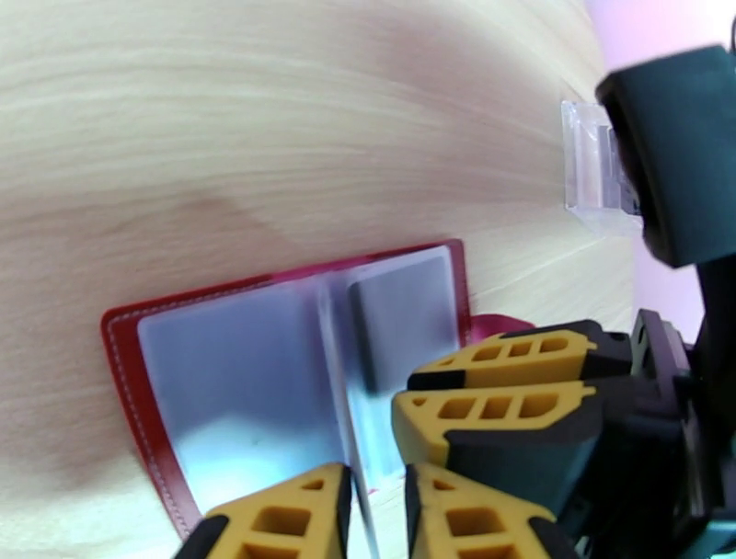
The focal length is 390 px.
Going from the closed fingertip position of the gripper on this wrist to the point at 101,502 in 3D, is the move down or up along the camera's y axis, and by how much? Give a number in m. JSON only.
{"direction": "down", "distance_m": 0.022}

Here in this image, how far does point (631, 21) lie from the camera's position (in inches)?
16.30

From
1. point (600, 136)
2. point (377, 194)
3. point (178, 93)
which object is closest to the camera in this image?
point (178, 93)

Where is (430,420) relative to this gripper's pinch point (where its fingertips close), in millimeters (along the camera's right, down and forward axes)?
(13, -13, 7)

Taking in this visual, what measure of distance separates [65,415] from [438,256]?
15.6 centimetres

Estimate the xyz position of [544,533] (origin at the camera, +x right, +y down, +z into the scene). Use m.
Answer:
(0.033, 0.046, 0.055)

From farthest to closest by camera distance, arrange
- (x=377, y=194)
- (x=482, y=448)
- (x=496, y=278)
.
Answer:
(x=496, y=278) → (x=377, y=194) → (x=482, y=448)

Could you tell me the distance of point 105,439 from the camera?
8.9cm

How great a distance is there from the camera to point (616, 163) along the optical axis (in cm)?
26.7

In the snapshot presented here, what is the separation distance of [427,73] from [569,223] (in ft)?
0.61

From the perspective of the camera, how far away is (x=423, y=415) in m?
0.10

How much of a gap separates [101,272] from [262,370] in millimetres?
60

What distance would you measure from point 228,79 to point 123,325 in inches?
3.37

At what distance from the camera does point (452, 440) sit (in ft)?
0.28

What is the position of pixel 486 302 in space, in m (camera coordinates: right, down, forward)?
(0.063, 0.008, 0.207)

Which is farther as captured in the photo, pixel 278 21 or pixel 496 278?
pixel 496 278

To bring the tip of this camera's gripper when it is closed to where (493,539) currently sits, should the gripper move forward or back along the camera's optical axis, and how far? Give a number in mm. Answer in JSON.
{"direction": "back", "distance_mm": 34}

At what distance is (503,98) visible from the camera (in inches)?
8.60

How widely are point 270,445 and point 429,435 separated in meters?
0.06

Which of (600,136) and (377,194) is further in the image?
(600,136)

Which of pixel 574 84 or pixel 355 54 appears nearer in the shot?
pixel 355 54

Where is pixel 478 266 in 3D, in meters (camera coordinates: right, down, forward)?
(0.057, -0.011, 0.200)

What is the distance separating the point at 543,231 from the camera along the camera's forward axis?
252 millimetres

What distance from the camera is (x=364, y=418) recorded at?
14.3cm

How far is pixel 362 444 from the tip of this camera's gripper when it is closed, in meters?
0.06

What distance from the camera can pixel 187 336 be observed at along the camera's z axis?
103 millimetres

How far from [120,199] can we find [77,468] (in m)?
0.09
